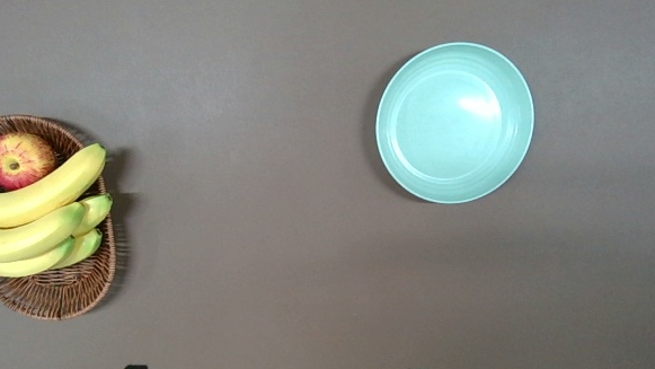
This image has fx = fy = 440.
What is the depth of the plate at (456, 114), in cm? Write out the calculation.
True size ~ 19.9 cm
Edge pixels: (455, 42), (455, 202)
Size in pixels = 202 - 42 = 160 px
Distance = focal length * true size / size in pixels = 440 * 19.9 / 160 = 54.7 cm
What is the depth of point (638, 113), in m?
0.565
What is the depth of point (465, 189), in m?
0.577
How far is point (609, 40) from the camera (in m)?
0.546
